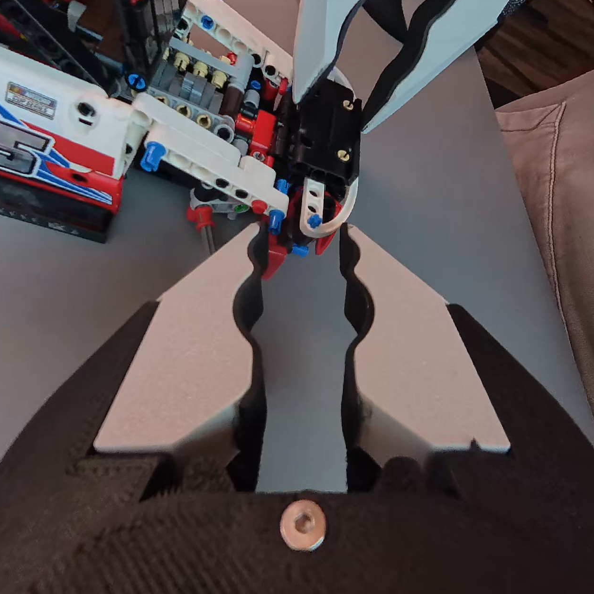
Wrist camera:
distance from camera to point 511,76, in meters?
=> 2.115 meters
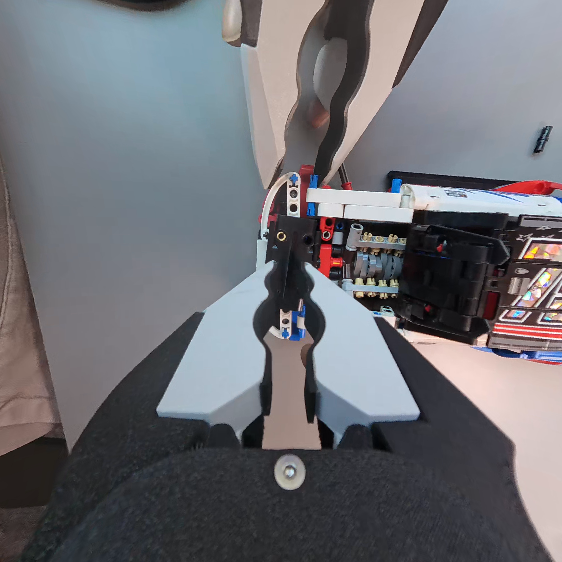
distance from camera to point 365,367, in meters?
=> 0.073 meters
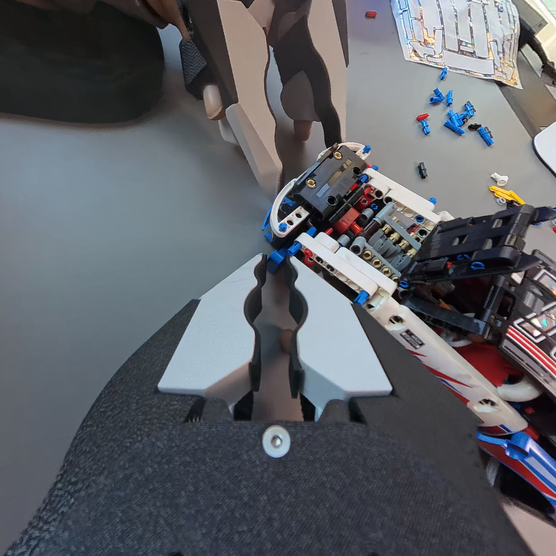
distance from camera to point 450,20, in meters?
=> 0.312 meters
